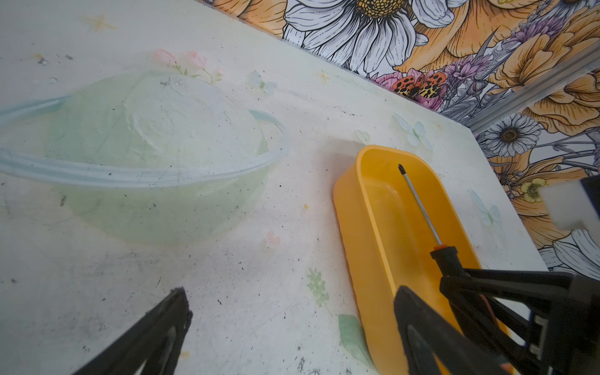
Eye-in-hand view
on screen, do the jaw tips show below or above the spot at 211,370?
above
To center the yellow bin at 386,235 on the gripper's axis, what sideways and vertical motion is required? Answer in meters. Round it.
0.13 to the right and 0.11 down
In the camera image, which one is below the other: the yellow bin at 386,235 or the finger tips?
the finger tips
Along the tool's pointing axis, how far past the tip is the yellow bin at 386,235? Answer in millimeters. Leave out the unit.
169
